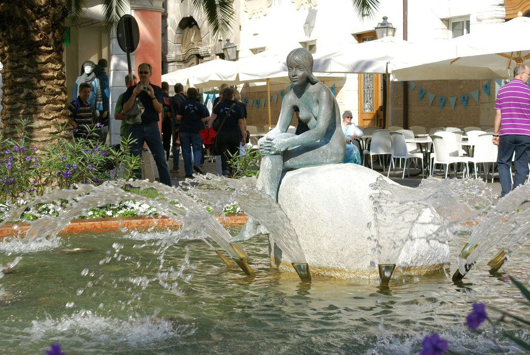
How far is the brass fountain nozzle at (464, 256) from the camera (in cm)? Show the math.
Opposite edges: (470, 243), (458, 282)
True size ≈ 31.5 cm
Size in the image = √((470 - 458)² + (282 - 243)²) = 41 px
Focal length ≈ 690 px
Depth = focal length × true size / size in the image = 690 × 31.5 / 41 = 530.1 cm
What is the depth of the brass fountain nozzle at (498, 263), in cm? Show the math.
Opposite edges: (507, 252), (489, 271)
True size ≈ 20.8 cm
Size in the image = √((507 - 489)² + (271 - 252)²) = 26 px
Depth = focal length × true size / size in the image = 690 × 20.8 / 26 = 552.0 cm
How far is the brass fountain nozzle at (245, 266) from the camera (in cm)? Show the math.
Opposite edges: (237, 257), (253, 276)
True size ≈ 19.4 cm
Size in the image = √((253 - 237)² + (276 - 257)²) = 25 px
Depth = focal length × true size / size in the image = 690 × 19.4 / 25 = 535.4 cm
